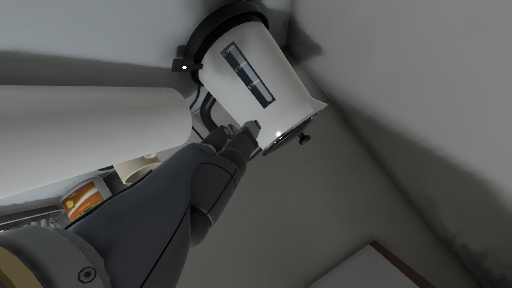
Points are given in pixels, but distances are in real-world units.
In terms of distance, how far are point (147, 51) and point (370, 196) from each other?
56.3 centimetres

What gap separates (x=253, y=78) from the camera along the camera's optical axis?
30.5cm

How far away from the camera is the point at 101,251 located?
0.060 m

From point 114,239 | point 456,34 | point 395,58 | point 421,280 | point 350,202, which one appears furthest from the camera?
point 350,202

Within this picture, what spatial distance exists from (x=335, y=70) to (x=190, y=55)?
0.291 meters

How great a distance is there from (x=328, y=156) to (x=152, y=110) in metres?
0.418

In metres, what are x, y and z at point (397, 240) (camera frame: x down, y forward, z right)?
(0.238, 0.491, 0.349)

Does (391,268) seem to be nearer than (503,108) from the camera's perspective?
No

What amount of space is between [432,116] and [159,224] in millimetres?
360

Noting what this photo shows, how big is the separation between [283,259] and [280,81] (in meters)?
0.440

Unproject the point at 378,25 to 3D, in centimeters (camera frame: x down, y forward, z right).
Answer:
(-15.8, 26.5, 16.3)

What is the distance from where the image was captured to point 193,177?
0.102 metres

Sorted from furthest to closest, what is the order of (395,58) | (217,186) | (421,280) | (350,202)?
(350,202), (421,280), (395,58), (217,186)

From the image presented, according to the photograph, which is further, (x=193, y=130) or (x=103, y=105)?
(x=193, y=130)

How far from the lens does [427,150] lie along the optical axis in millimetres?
333

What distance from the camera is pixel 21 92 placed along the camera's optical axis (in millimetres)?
193

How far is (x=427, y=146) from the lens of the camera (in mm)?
327

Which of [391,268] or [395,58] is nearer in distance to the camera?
[395,58]

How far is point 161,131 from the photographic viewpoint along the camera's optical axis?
0.304m

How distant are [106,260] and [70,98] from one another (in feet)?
0.791

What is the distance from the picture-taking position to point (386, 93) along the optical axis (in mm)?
332

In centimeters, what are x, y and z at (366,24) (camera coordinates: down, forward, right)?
(-16.8, 28.0, 15.6)

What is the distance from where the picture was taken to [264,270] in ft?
1.670
